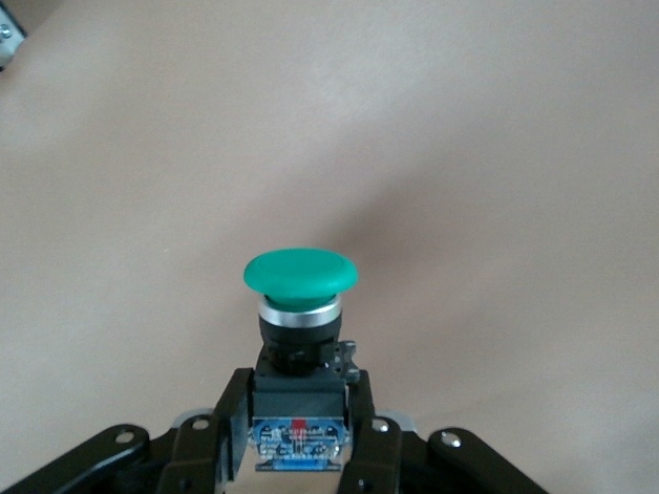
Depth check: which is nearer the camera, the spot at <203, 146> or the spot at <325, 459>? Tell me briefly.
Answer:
Closer: the spot at <325, 459>
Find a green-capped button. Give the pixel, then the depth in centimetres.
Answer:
<300, 275>, 13.8 centimetres
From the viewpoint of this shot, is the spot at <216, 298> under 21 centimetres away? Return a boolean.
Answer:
false
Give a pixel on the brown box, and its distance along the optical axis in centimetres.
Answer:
I can't tell, because I don't see any brown box.
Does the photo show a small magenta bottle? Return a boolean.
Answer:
false
